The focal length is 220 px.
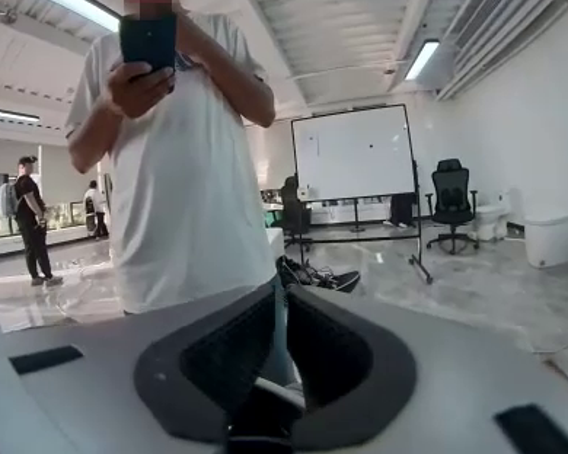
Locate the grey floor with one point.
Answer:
(503,294)

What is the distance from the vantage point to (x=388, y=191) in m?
2.068

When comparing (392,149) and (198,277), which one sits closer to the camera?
(198,277)

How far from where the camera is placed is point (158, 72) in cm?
24.3

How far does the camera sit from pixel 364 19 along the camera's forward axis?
180.1 cm

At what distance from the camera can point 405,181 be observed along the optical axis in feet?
6.594

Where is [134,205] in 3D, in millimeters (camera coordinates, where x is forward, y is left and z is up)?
(378, 290, 31)

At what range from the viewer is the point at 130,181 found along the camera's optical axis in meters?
0.375

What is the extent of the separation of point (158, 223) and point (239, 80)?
343 millimetres

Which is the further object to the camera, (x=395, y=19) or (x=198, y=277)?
(x=395, y=19)

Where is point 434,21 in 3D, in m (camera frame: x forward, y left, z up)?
(1.653, -1.927, 2.387)

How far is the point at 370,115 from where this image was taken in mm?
1974

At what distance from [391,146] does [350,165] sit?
458 millimetres

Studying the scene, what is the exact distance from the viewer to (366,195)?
2.124 m

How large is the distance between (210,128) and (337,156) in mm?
1924

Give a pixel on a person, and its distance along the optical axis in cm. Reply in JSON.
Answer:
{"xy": [182, 178], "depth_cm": 38.7}

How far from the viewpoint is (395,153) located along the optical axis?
6.507 ft

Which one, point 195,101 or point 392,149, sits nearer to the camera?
point 195,101

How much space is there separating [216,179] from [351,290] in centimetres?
186.7
